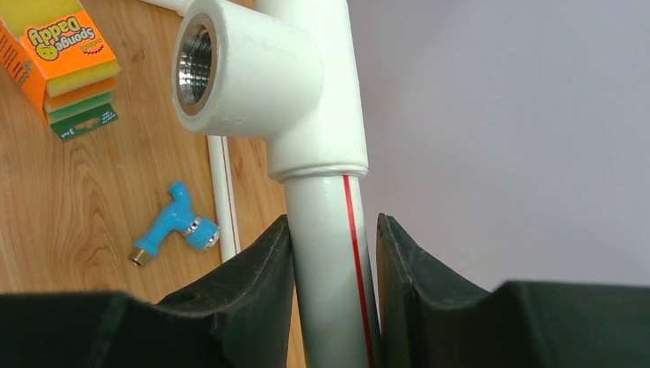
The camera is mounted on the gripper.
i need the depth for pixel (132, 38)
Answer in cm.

It's roughly 48.5 centimeters from the lens.

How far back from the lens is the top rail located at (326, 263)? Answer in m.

Roughly 0.113 meters.

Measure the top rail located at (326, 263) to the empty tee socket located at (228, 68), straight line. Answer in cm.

Approximately 6.0 centimeters.

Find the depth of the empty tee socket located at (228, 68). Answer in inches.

Roughly 3.7 inches from the viewpoint.

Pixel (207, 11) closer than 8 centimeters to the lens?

No.

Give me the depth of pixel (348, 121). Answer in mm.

The camera is 118 millimeters from pixel (348, 121).

